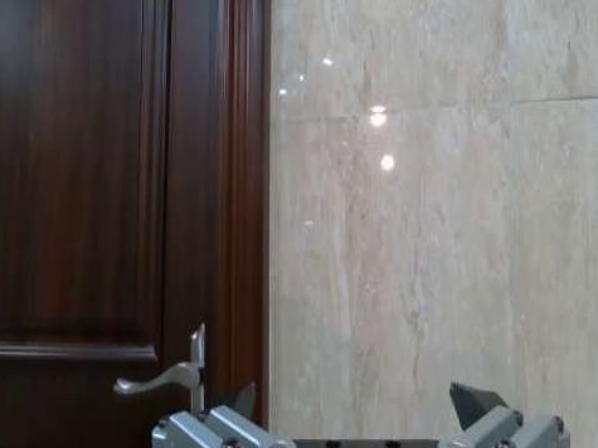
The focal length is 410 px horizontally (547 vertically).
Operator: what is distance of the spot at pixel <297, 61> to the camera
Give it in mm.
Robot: 459 mm
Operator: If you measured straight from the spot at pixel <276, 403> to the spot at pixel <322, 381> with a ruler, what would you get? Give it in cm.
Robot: 5.3 cm
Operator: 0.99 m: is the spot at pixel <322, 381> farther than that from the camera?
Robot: No
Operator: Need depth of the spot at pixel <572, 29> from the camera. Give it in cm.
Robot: 38.9 cm
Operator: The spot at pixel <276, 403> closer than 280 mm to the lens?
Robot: No
